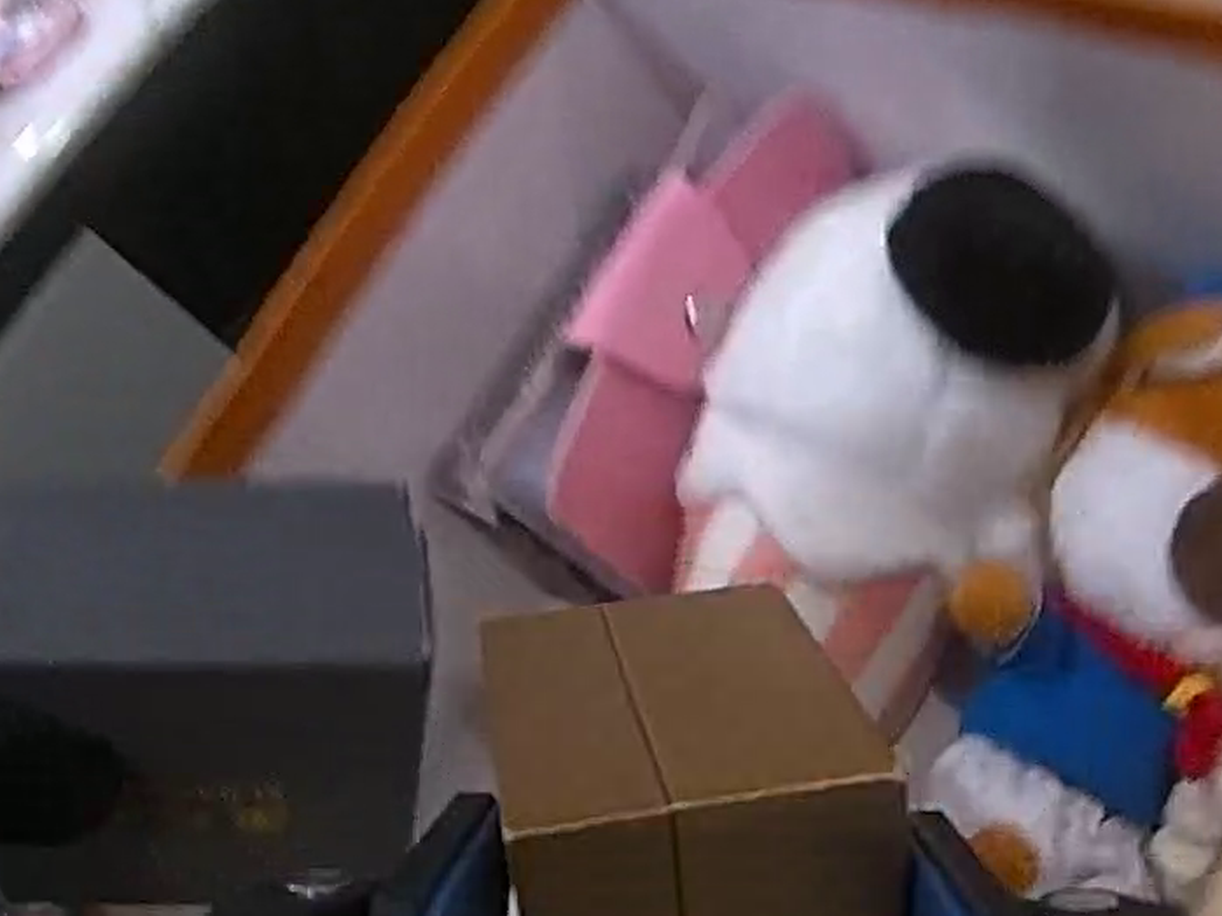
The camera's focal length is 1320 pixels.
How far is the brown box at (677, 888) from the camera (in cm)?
12.4
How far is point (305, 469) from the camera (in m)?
0.257
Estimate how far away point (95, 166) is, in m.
0.592
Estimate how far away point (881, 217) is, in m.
0.223
